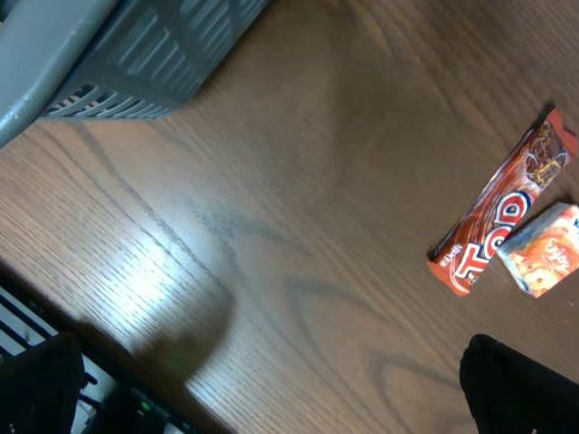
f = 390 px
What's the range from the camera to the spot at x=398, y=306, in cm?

approximately 38.0 cm

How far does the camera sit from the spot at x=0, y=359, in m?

approximately 0.351 m

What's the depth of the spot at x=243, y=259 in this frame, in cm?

approximately 36.8 cm

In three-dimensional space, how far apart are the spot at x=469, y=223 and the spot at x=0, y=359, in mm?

approximately 453 mm

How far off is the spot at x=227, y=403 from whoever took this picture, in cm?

approximately 38.5 cm

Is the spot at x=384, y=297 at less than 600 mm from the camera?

yes

